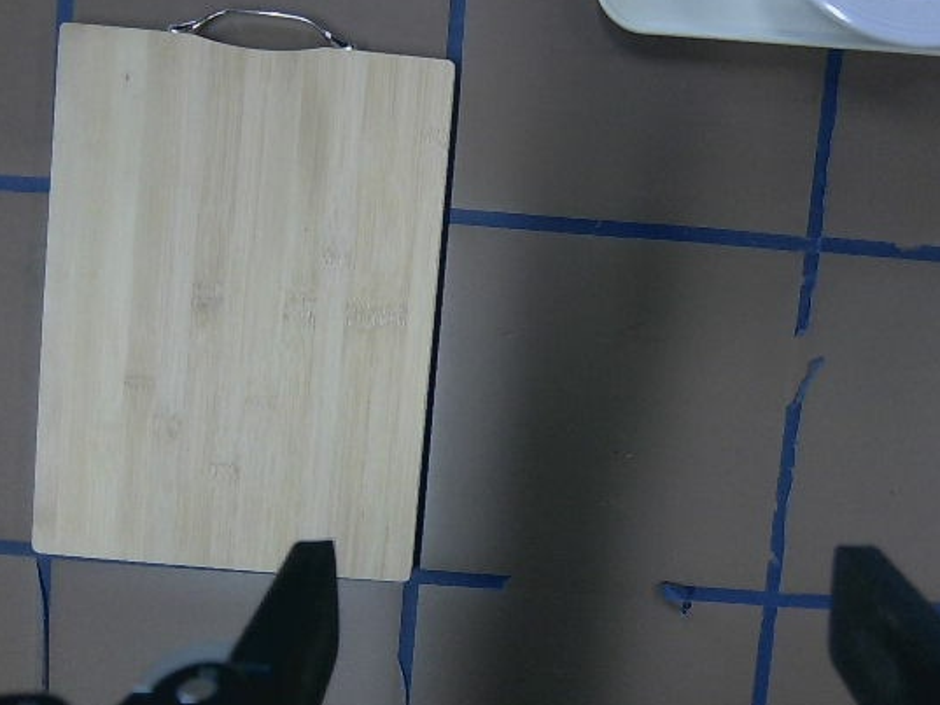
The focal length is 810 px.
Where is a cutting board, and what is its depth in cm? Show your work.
Location: (245, 196)
Endpoints: (215, 565), (257, 51)
Apparent span = sqrt((257 - 215)^2 + (565 - 51)^2) = 516 px
True span: about 32.7 cm
Depth = focal length * true span / apparent span = 810 * 32.7 / 516 = 51.3 cm
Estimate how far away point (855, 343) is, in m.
0.53
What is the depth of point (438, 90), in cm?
50.2
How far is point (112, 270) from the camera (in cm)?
50.6
